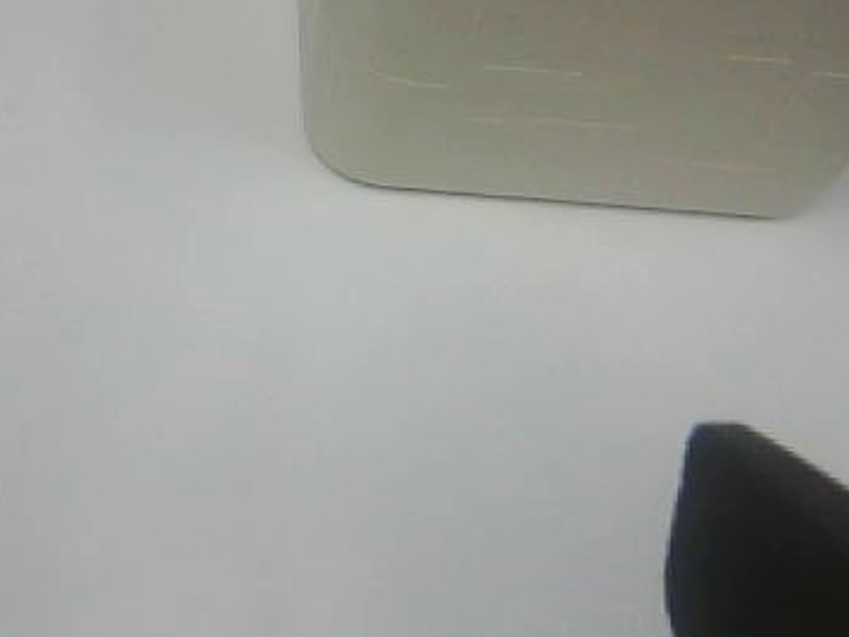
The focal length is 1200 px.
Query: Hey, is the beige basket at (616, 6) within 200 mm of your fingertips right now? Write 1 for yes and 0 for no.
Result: 0
